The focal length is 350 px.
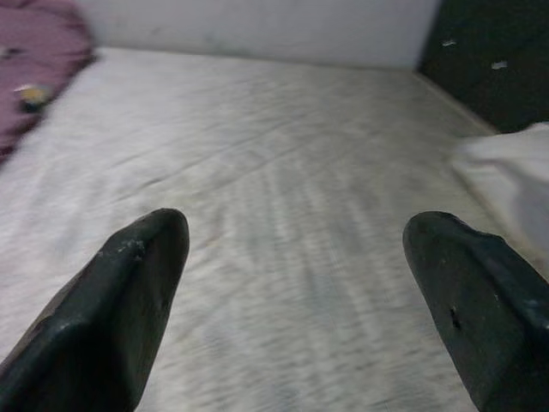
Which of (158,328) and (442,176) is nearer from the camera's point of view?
(158,328)

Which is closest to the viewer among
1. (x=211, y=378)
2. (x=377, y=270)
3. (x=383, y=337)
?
(x=211, y=378)

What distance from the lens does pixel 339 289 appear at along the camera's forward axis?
0.513 m

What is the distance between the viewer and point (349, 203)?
0.682 m

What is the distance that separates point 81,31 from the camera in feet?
3.723

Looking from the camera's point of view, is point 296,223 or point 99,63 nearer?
point 296,223

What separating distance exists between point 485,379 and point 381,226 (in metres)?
0.593

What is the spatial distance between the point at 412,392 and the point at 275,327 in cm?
17.7

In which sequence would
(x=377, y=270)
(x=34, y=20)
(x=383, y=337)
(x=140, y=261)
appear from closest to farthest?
(x=140, y=261) → (x=383, y=337) → (x=377, y=270) → (x=34, y=20)

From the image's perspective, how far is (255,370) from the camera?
405mm

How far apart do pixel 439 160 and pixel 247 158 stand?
0.485 m

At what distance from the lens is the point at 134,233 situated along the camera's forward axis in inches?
3.03

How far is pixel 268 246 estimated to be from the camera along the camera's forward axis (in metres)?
0.563

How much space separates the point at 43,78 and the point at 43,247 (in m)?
0.599

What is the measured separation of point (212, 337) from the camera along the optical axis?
1.410ft

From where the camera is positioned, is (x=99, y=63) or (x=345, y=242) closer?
(x=345, y=242)

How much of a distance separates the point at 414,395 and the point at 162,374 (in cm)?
29.0

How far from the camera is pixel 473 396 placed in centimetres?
7.2

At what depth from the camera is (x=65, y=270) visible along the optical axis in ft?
1.584

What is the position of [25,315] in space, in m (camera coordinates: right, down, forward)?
(-0.309, 0.134, 0.425)

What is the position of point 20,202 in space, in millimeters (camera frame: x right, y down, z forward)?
(-429, -6, 578)

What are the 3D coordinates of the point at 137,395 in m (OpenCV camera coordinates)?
(-0.030, 0.040, 0.073)

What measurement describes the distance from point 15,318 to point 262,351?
302mm
